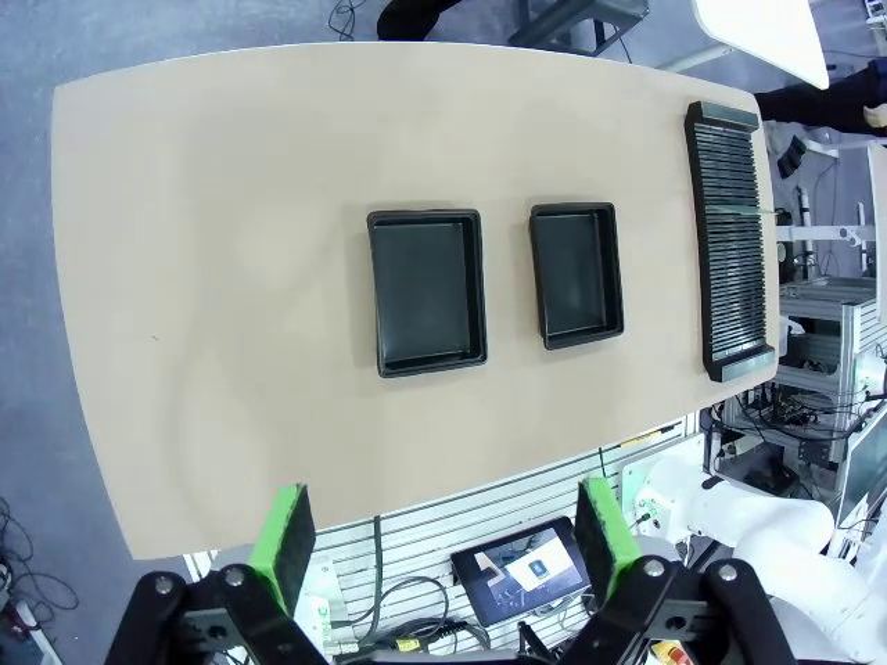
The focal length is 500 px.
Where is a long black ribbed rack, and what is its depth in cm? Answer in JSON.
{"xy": [718, 130], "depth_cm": 73.1}
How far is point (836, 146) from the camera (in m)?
2.313
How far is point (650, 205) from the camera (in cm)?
71.8
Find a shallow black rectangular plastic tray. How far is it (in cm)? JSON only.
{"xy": [571, 234], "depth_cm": 67.1}
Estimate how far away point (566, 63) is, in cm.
63.5
